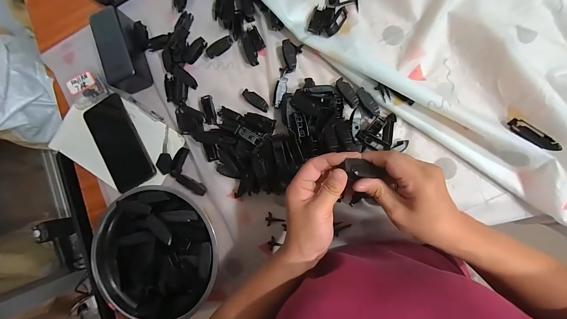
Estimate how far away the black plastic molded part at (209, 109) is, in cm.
41.5
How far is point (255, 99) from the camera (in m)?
0.397
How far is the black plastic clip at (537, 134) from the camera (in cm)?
32.3
